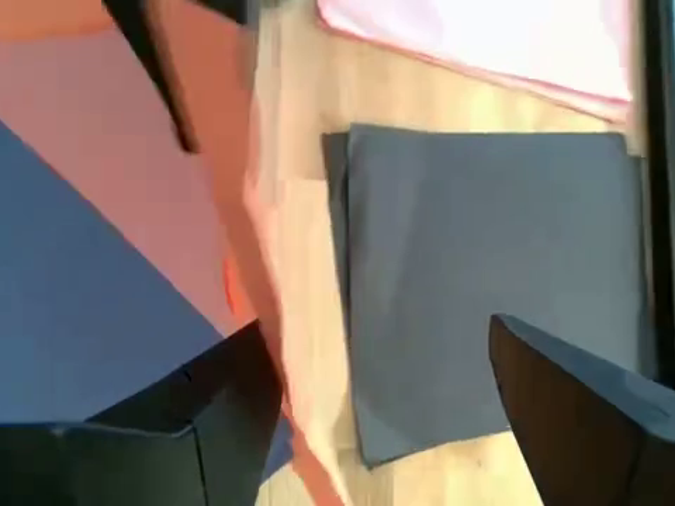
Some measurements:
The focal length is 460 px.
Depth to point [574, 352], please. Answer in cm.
8.2 centimeters.
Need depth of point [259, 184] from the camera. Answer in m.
0.293 meters.
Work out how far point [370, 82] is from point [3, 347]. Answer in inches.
10.9 inches.
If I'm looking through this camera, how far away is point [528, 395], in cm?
8.6 centimeters.
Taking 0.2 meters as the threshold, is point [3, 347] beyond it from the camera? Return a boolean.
True
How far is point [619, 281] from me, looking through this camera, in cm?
40.5 centimeters.
